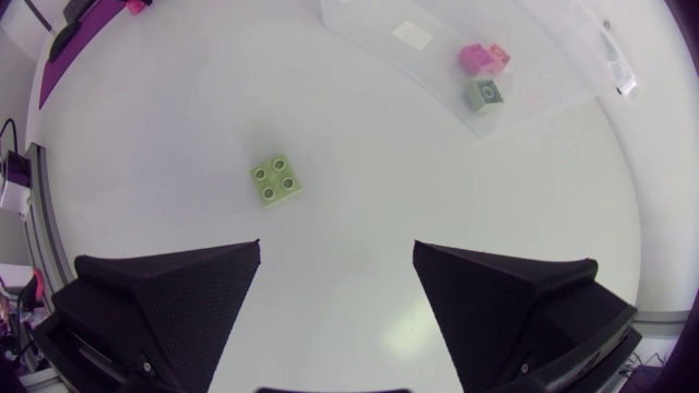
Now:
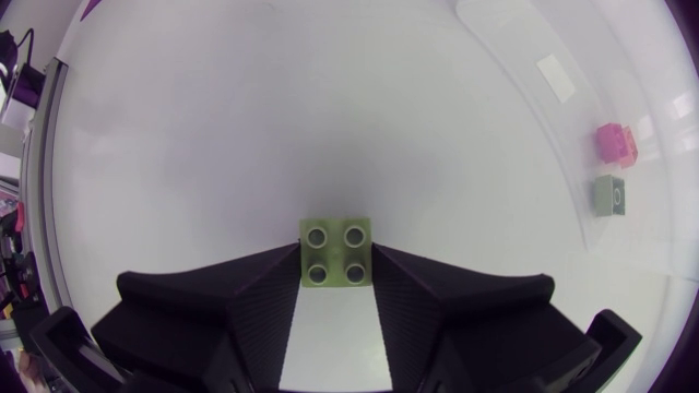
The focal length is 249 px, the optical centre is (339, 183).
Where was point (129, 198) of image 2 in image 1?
[142, 213]
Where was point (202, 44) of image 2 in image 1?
[166, 98]
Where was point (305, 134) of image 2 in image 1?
[248, 129]
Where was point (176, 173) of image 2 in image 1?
[175, 180]
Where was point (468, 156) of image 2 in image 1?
[347, 108]
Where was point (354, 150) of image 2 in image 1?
[278, 128]
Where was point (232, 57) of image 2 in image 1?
[190, 100]
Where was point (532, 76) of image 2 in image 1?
[388, 44]
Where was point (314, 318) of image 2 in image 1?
[286, 234]
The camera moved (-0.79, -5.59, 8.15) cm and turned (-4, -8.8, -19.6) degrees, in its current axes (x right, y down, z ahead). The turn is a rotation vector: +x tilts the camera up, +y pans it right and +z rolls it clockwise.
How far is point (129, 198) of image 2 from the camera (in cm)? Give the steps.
Match in image 1: (142, 213)
Lens distortion: too large to triangulate
Depth by eye: about 12.9 cm
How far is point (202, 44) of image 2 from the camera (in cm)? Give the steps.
Match in image 1: (166, 98)
Lens distortion: too large to triangulate
Depth by eye: about 14.4 cm
